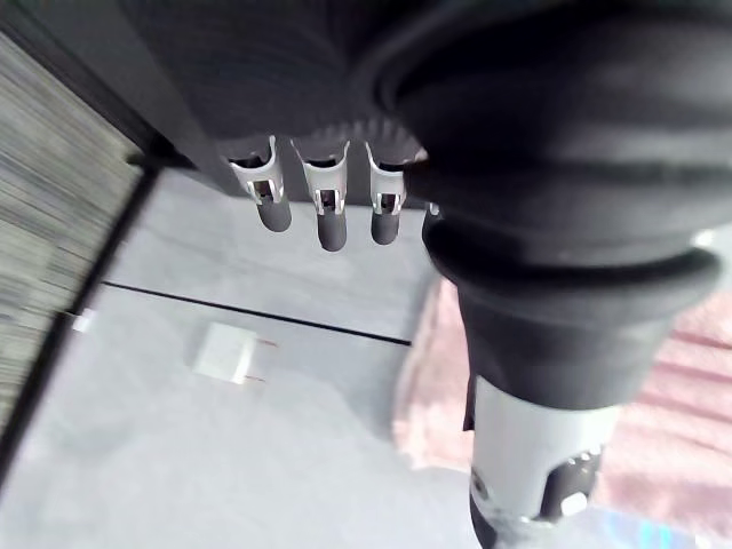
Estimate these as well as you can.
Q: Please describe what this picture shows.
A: The picture shows part of a robotic hand, with several fingertips visible, above a pale grey surface on which lie a pink item and a small whitish square object.
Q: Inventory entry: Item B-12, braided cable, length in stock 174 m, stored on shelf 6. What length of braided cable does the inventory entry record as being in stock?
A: 174 m
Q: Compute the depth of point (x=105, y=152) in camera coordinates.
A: 632 mm, roughly.
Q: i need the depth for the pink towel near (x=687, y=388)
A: 324 mm, roughly.
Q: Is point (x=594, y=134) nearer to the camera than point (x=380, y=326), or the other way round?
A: Pretty sure it's point (x=594, y=134).
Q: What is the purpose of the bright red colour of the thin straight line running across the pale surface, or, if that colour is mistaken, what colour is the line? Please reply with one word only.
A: Black
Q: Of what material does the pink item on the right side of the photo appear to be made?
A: The pink item appears to be made of soft fabric.
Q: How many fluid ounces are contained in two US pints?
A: Two US pints contain 32 US fluid ounces.
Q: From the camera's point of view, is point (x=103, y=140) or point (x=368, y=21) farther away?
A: The farther one is point (x=103, y=140).
